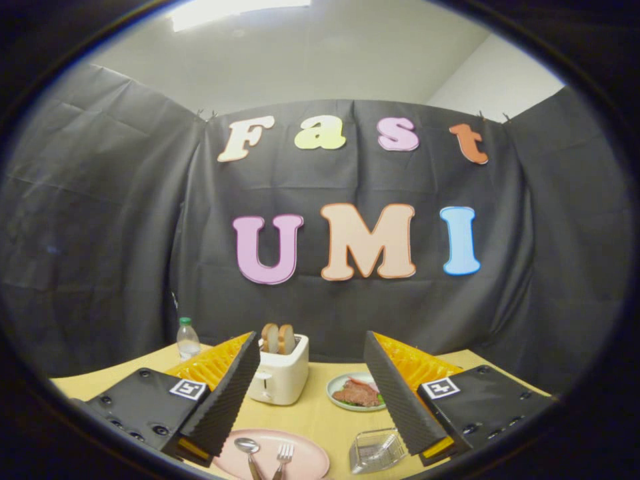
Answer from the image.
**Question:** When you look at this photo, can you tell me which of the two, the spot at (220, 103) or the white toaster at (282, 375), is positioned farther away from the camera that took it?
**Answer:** The spot at (220, 103) is further.

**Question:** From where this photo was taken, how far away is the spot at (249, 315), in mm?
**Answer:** The spot at (249, 315) sits about 803 millimetres away.

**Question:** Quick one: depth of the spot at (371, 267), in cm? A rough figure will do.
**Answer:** About 79 centimetres from the camera.

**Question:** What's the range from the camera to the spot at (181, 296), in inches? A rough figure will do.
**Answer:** That's 32 inches.

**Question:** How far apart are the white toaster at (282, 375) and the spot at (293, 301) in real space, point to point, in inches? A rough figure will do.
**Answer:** I'd say 17 inches.

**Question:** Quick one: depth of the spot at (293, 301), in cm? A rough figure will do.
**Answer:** 80 centimetres from the camera.

